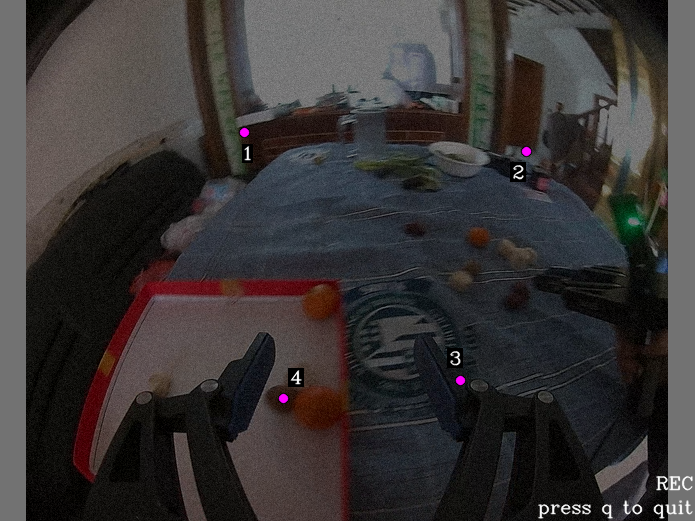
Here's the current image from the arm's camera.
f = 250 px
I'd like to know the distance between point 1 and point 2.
Roughly 4680 mm.
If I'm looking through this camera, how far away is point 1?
Roughly 1134 mm.
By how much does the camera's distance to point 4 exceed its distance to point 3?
Roughly 82 mm.
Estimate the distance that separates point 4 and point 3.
Roughly 129 mm.
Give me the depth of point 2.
Roughly 3246 mm.
